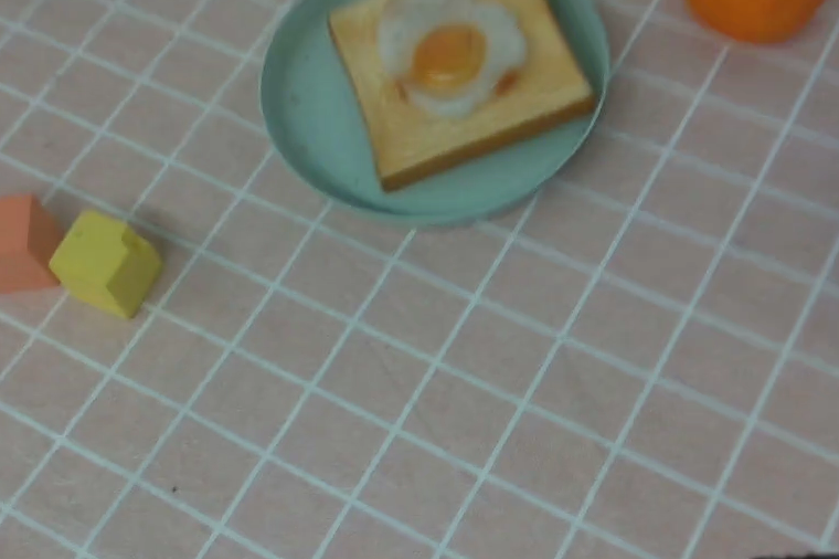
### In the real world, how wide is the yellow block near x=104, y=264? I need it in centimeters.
My estimate is 4.7cm.

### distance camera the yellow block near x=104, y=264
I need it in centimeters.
Roughly 49.1cm from the viewpoint.

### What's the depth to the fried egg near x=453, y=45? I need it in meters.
0.513m, roughly.

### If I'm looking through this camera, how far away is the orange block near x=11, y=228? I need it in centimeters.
It's roughly 50.5cm from the lens.

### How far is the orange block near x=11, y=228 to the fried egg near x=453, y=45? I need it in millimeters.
Looks like 242mm.

